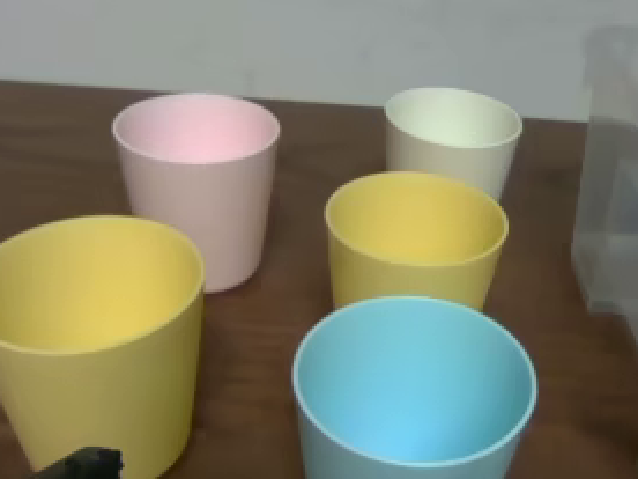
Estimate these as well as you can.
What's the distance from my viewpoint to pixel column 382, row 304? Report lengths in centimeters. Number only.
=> 26.3
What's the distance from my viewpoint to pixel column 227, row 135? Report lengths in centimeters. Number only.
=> 40.8
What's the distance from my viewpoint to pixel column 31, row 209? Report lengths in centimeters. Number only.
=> 46.5
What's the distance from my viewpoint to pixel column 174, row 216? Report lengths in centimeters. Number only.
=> 36.9
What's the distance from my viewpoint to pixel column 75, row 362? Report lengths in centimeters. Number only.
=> 24.6
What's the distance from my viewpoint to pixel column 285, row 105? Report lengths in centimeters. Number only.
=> 60.5
